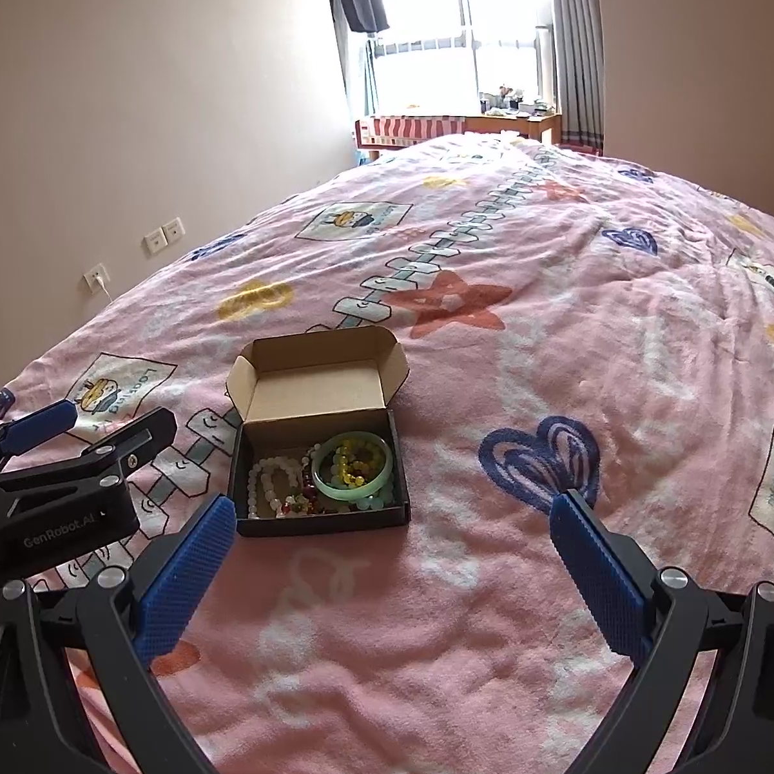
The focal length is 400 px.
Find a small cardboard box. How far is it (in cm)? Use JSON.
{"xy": [303, 389], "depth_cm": 41.2}
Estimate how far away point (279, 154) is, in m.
1.677
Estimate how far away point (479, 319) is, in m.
0.486
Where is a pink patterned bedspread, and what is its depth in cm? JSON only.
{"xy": [615, 331], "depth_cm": 45.0}
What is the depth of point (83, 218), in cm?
108.6
